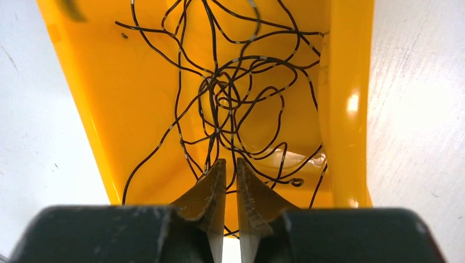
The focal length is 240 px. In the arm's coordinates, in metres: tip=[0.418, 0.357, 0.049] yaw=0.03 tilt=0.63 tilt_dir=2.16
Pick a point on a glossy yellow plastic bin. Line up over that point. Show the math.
Glossy yellow plastic bin: at (122, 79)
Spot straight below the gripper: (244, 146)
Error right in the picture ≈ -0.056 m
Error up in the picture ≈ 0.052 m
Picture right, in the arm's axes = (cos(yaw), sin(yaw)) = (cos(0.03), sin(0.03)) = (1.000, 0.030)
Picture up, in the arm's axes = (-sin(yaw), cos(yaw)) = (-0.030, 1.000)
Move = error right * picture right + error up * picture up = -0.056 * (1.000, 0.030) + 0.052 * (-0.030, 1.000) = (-0.058, 0.050) m
Target = tip + move = (0.418, 0.357) + (-0.058, 0.050) = (0.360, 0.407) m
Distance to move = sqrt((-0.058)^2 + 0.050^2) = 0.077 m
Lined up before the move (within 0.02 m)? 0.077 >= 0.02, so no
